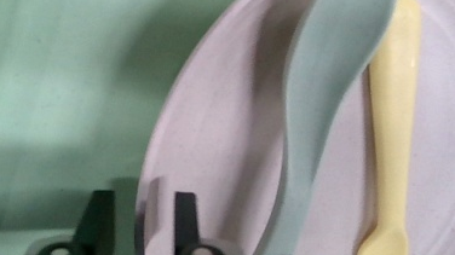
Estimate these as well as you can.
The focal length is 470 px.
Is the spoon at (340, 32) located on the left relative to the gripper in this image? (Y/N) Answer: N.
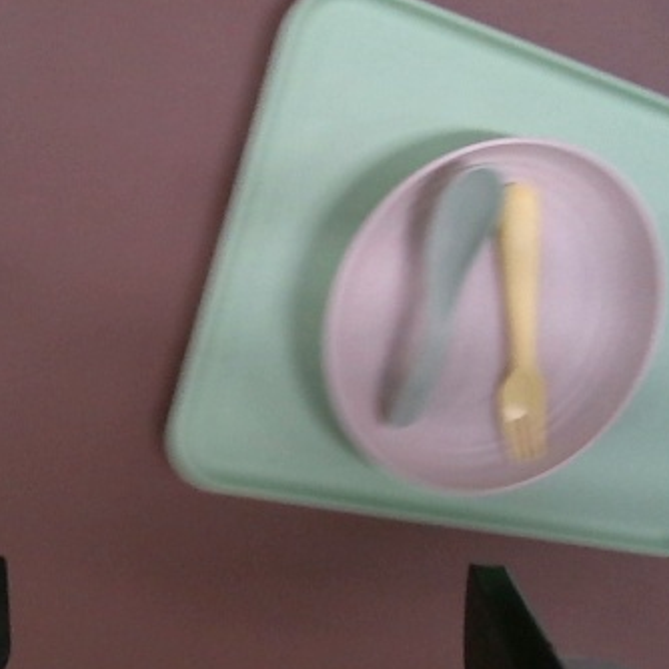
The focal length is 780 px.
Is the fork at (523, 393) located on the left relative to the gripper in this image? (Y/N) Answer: N.
